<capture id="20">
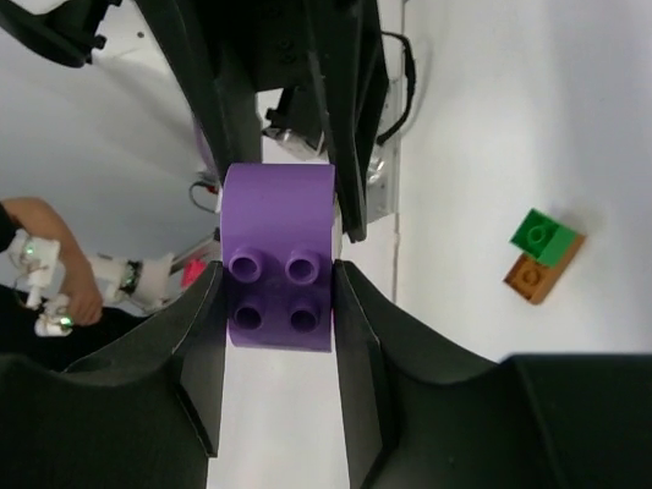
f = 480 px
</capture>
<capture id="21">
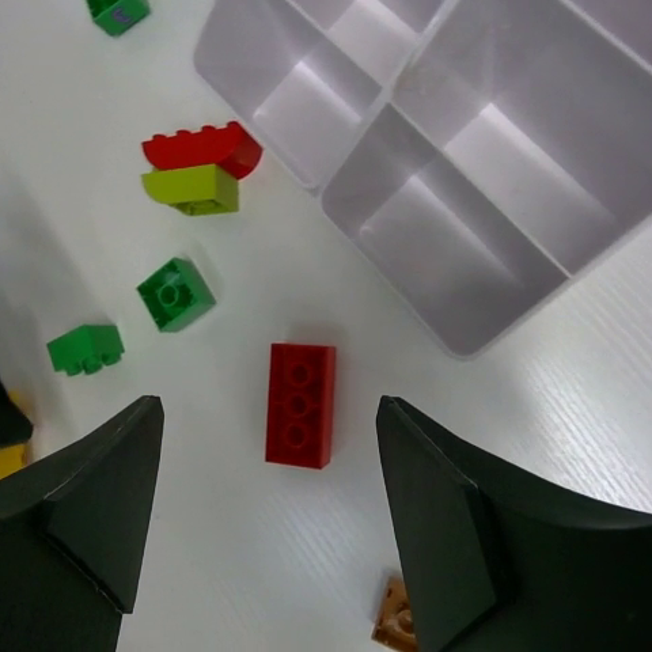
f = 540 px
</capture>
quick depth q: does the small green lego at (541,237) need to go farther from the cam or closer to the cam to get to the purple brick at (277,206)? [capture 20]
closer
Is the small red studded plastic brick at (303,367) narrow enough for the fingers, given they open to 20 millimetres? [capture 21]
no
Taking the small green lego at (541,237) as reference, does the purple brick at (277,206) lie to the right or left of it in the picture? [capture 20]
left
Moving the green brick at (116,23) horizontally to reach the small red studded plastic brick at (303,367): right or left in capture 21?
right
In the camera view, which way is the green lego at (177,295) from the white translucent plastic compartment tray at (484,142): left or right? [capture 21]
left
